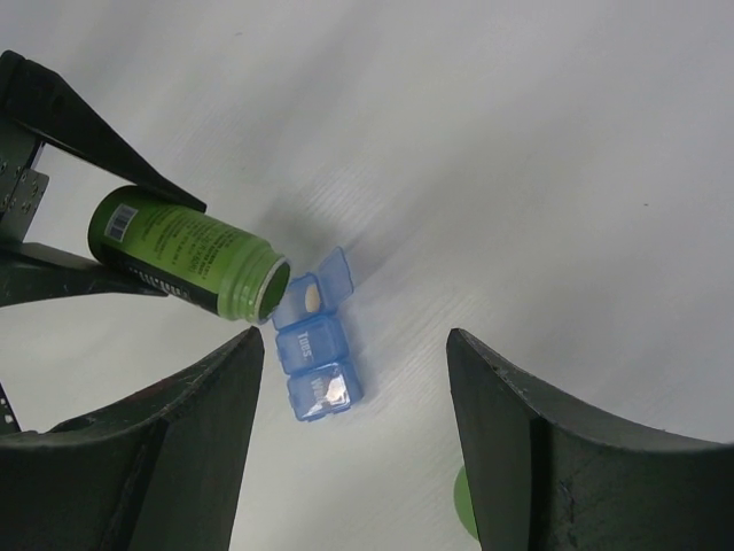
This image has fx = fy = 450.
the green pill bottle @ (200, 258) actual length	107 mm
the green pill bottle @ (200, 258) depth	230 mm
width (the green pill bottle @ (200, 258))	46 mm
